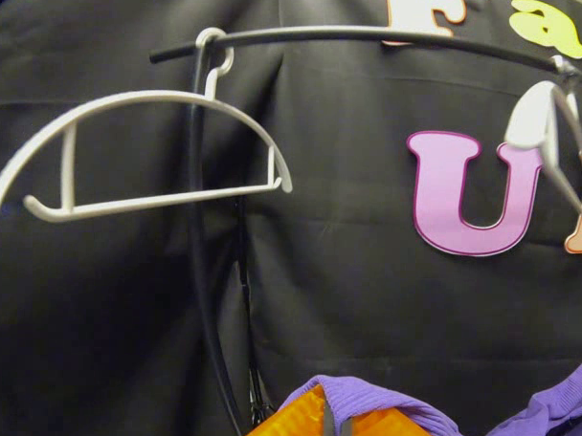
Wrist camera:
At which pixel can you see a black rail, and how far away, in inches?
(396, 35), 8.4 in
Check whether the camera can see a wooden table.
no
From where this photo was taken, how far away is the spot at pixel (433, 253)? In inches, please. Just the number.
22.9
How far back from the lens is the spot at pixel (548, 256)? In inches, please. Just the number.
19.6
